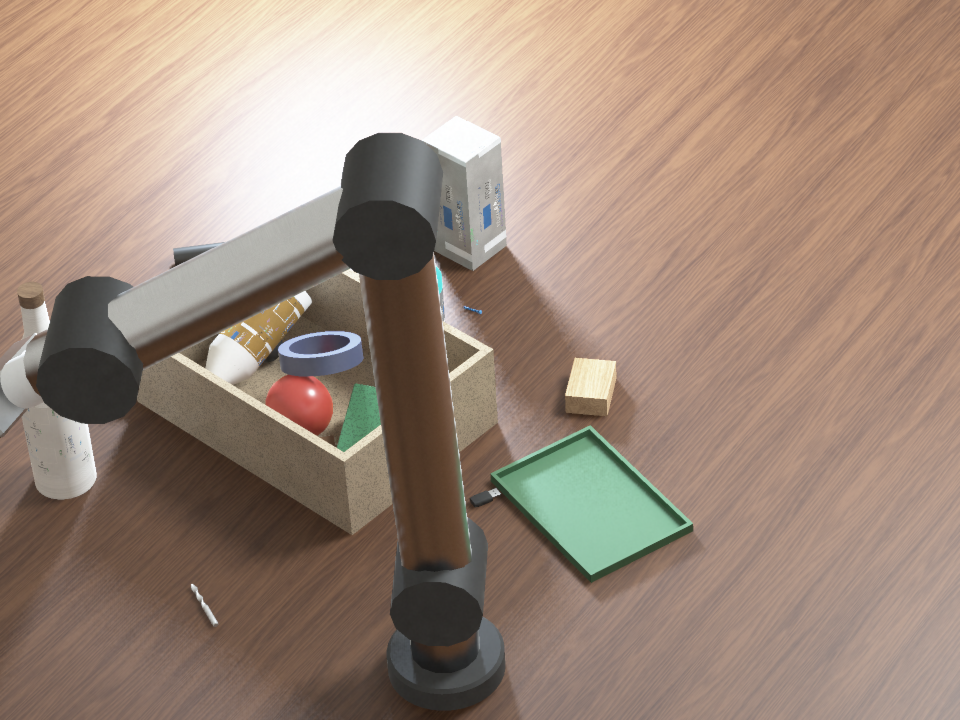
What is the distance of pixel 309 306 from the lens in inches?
155.57

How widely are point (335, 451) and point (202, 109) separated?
89.6 centimetres

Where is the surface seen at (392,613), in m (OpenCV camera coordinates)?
(-0.096, 0.278, 3.359)

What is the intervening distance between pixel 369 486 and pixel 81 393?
67.8cm

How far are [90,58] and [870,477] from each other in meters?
1.404

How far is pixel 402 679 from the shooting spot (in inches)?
135.44

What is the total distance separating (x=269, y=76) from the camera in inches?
172.84

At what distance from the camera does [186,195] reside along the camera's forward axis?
4188 mm

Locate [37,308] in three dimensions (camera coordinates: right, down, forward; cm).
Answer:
(-51.7, -6.0, 357.5)

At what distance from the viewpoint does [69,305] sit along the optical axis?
3057 millimetres

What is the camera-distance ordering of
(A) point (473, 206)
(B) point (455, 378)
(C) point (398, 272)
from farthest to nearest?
(A) point (473, 206), (B) point (455, 378), (C) point (398, 272)

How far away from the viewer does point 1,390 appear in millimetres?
3147

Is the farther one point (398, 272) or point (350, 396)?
point (350, 396)

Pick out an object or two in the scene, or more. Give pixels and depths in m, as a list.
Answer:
- bottle [253,340]: 3.818 m

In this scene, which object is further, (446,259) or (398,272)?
(446,259)

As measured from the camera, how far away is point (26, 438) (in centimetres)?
370.5

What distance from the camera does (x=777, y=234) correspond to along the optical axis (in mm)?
4060

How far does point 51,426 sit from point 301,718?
1.634 ft
